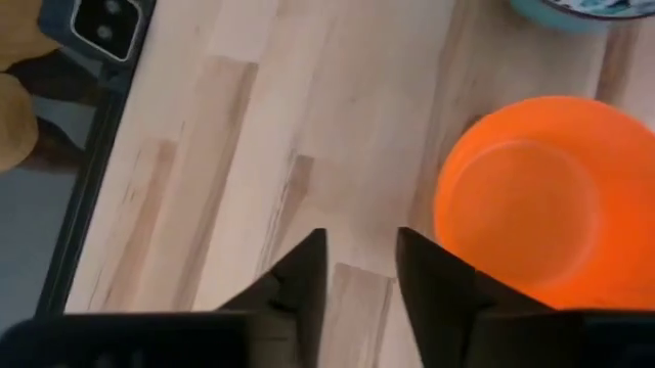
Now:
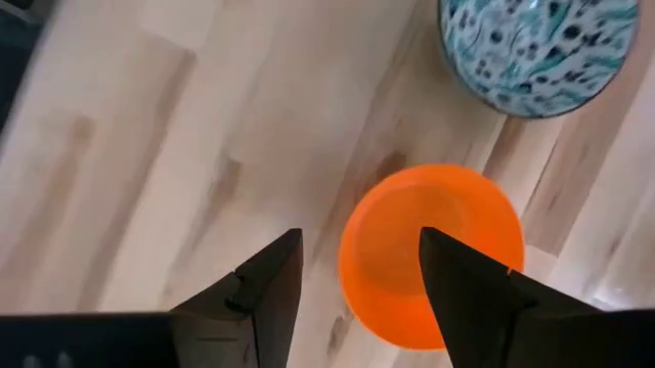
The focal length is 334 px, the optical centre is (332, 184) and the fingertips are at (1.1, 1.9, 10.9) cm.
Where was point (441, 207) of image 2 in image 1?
[546, 169]
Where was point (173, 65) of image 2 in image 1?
[237, 78]
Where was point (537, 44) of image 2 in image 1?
out of view
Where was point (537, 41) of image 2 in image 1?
out of view
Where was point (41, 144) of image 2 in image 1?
[134, 172]
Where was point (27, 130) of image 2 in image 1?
[123, 162]
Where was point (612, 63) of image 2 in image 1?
out of view
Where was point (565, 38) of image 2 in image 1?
out of view
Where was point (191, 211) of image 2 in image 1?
[268, 214]
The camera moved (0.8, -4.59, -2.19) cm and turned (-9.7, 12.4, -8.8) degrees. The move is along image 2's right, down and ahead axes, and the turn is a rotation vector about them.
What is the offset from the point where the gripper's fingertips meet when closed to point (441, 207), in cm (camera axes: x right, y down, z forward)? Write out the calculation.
Same point in image 1: (546, 169)
Lens distortion: small
Without the rotation = (546, 169) rotated by (9.7, -12.4, 8.8) degrees = (461, 141)
Shift in y = 141 - 207 = -66 px
Pixels from centre = 141 - 184 = -43 px
Depth = (focal length * move down - pixels from centre * move ahead) / shift = (334 * (-4.59) - (-43) * (-2.19)) / (-66) = (-1533.06 - 94.17) / (-66) = -1627.23 / (-66) = 24.7 cm
Right of the camera = (x - centre x) * depth / focal length = (441 - 332) * 24.7 / 334 = 8.1 cm
Down from the camera = (y - centre y) * depth / focal length = (207 - 184) * 24.7 / 334 = 1.7 cm
From the fingertips = (right, down, depth) - fingertips = (8.1, 1.7, 24.7) - (1.1, 1.9, 10.9) = (7.0, -0.2, 13.8) cm
Between the fingers? no
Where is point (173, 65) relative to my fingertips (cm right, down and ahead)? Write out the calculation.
Same point in image 1: (237, 78)
Lens distortion: small
Without the rotation = (237, 78) rotated by (9.7, -12.4, 8.8) degrees = (167, -24)
Shift in y = -24 - 65 = -89 px
Pixels from centre = -24 - 184 = -208 px
Depth = (focal length * move down - pixels from centre * move ahead) / shift = (334 * (-4.59) - (-208) * (-2.19)) / (-89) = (-1533.06 - 455.52) / (-89) = -1988.58 / (-89) = 22.3 cm
Right of the camera ~ -10.8 cm
Down from the camera ~ -8.1 cm
From the fingertips = (right, down, depth) - fingertips = (-10.8, -8.1, 22.3) - (1.1, 1.9, 10.9) = (-11.9, -10.0, 11.4) cm
Between the fingers? no
